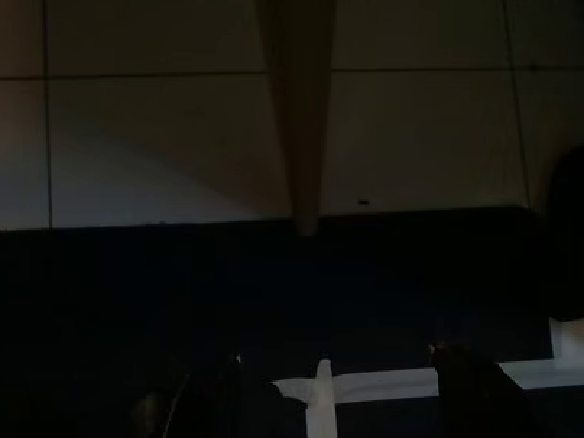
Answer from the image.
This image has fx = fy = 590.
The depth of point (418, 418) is 591 mm.
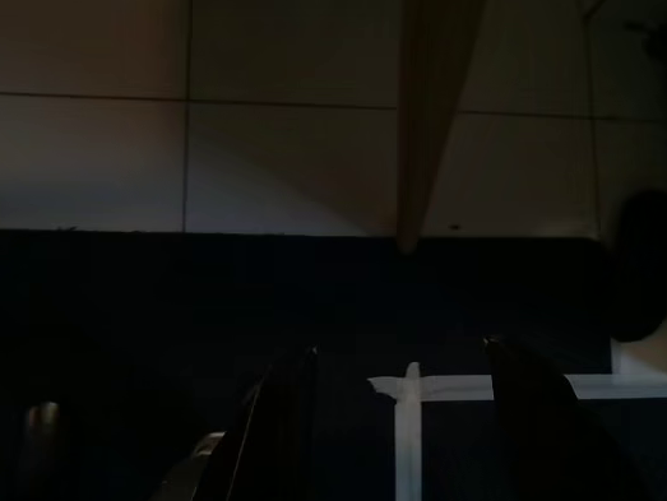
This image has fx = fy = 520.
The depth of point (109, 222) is 604 mm.
